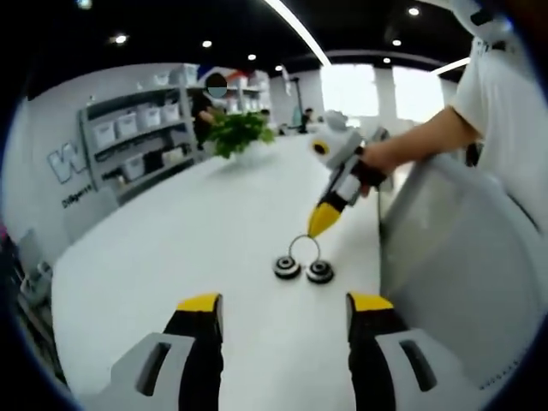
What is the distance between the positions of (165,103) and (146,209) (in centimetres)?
242.3

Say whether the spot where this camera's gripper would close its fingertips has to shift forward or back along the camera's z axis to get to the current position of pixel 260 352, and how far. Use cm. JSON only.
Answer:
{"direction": "forward", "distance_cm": 5.7}

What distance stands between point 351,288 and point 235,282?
187 mm

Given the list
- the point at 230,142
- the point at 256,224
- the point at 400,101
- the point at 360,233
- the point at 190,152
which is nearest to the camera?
the point at 360,233

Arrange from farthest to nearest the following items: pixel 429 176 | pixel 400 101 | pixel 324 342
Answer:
pixel 400 101, pixel 429 176, pixel 324 342

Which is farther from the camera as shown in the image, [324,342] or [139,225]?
[139,225]

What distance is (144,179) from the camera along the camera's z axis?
5.481 feet

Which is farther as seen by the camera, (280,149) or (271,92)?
(271,92)

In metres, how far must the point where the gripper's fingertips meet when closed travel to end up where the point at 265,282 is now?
0.172

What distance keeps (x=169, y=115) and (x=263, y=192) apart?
211.5 centimetres

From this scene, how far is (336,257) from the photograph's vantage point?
0.989 feet

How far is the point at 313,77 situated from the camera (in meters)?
4.115

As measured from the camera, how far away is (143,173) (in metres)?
1.784

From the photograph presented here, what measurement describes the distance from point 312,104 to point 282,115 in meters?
0.947

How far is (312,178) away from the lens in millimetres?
643

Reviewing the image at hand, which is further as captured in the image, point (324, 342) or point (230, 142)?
point (230, 142)

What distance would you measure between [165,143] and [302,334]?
2.983 metres

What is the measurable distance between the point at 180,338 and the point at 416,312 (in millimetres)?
283

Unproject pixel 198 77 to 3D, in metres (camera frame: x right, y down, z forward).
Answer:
(-1.519, -2.464, 2.465)

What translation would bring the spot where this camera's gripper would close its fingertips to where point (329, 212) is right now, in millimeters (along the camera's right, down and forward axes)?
(60, -55, 114)

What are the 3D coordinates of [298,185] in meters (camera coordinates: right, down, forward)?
(0.062, -0.083, 0.606)

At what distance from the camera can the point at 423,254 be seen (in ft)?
0.696

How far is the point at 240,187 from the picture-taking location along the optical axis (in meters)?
0.661

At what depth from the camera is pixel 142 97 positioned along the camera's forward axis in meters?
1.460

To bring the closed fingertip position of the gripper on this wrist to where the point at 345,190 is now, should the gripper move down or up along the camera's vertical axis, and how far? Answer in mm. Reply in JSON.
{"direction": "up", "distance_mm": 84}

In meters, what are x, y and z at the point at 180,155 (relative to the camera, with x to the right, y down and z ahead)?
(-1.436, -0.788, 2.258)

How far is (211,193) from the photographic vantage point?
0.656 meters
